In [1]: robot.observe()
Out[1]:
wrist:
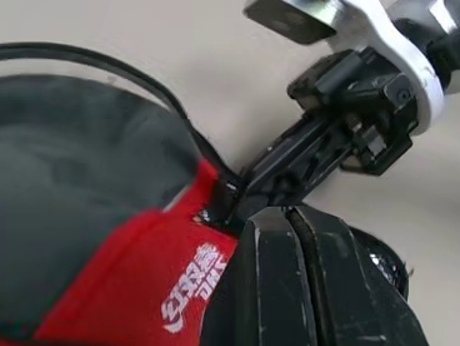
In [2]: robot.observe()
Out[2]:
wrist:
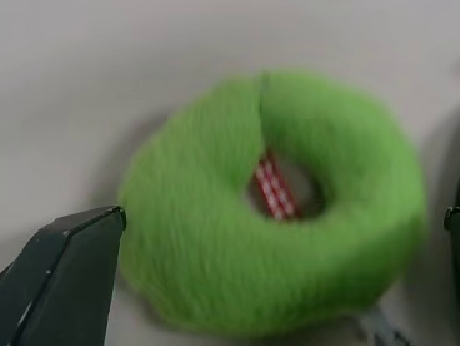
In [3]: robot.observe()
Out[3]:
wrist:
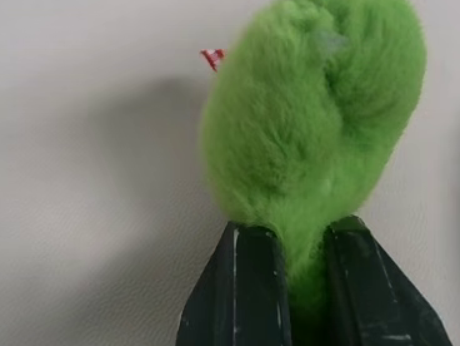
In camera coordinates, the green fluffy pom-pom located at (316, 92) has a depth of eight centimetres.
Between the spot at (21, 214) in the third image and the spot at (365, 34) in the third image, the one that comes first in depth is the spot at (365, 34) in the third image.
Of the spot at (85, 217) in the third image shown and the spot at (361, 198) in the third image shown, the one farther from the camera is the spot at (85, 217) in the third image shown.
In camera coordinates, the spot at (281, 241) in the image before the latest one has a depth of ten centimetres.
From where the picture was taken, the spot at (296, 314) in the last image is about eight centimetres away.
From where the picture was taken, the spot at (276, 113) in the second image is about eleven centimetres away.
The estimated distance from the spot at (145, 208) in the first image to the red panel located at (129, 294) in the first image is five centimetres.
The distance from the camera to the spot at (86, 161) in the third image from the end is twenty-six centimetres.
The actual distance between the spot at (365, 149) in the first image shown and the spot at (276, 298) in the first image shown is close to nineteen centimetres.
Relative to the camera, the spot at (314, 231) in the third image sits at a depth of eight centimetres.
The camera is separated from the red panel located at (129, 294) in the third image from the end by twenty centimetres.
